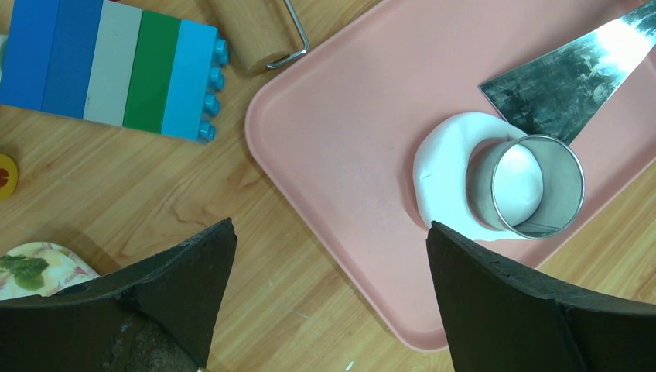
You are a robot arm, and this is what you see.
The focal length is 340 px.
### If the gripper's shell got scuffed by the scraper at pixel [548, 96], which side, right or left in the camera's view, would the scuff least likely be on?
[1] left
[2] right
1

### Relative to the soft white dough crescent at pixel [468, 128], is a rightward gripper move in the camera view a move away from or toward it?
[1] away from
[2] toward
2

